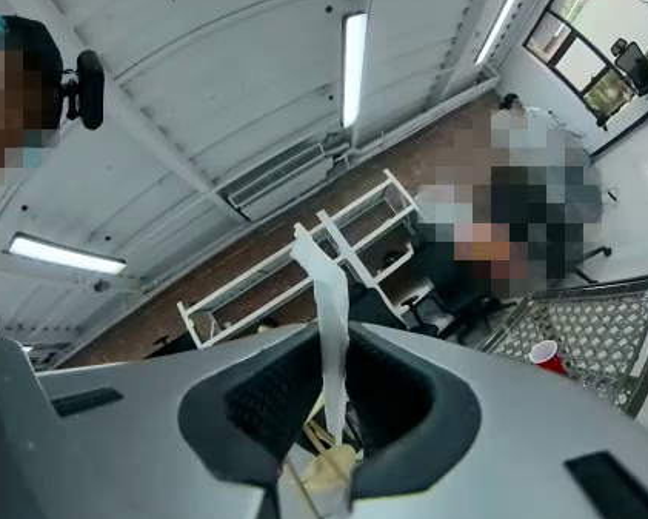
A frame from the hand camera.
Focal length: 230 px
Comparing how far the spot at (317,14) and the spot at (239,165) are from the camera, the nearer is the spot at (317,14).
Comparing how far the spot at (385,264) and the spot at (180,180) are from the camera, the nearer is the spot at (180,180).
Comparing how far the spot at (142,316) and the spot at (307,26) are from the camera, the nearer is the spot at (307,26).
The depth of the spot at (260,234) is 338 cm.
